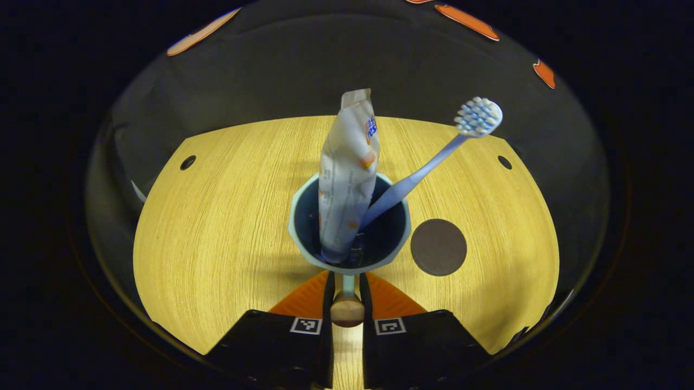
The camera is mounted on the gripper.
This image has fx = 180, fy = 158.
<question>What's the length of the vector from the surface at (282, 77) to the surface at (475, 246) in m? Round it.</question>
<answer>0.57 m</answer>
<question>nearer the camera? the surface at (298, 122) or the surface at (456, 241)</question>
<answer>the surface at (456, 241)</answer>
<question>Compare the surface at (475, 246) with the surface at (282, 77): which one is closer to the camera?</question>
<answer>the surface at (475, 246)</answer>
